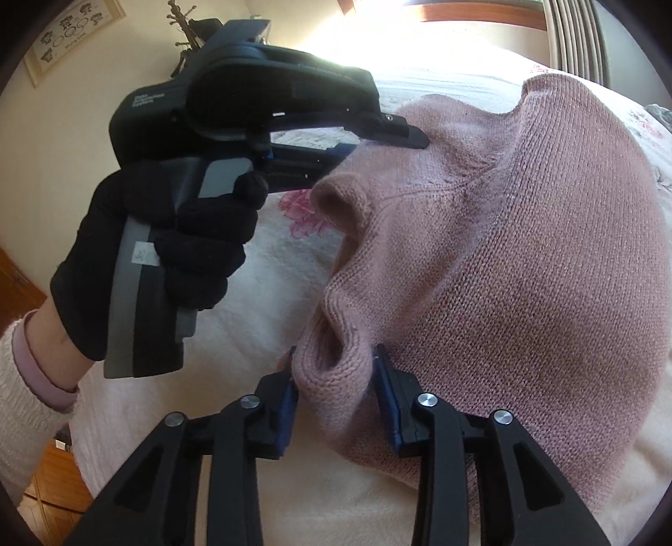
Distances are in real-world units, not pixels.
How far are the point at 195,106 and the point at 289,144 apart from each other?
0.24 metres

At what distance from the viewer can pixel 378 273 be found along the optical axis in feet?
0.38

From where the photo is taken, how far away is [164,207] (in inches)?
3.36

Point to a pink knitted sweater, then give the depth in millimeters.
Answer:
(524, 261), 93 millimeters

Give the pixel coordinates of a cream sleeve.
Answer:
(19, 427)

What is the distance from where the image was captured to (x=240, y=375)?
0.14 m

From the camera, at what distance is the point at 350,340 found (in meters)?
0.10

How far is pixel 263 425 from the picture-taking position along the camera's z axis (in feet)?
0.23

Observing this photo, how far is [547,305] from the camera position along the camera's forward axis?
3.32 inches

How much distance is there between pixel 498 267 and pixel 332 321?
7.7 cm

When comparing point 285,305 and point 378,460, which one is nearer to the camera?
point 378,460

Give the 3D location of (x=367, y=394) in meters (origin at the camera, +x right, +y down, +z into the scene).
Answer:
(0.013, 0.045, 0.102)

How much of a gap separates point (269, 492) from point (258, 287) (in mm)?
139

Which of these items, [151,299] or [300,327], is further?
[300,327]

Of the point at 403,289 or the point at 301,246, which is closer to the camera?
the point at 403,289

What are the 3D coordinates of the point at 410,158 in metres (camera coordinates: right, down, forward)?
(0.045, -0.077, 0.138)

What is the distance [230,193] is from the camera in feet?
0.35

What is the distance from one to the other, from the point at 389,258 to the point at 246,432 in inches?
3.66

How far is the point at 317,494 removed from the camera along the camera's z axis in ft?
0.34
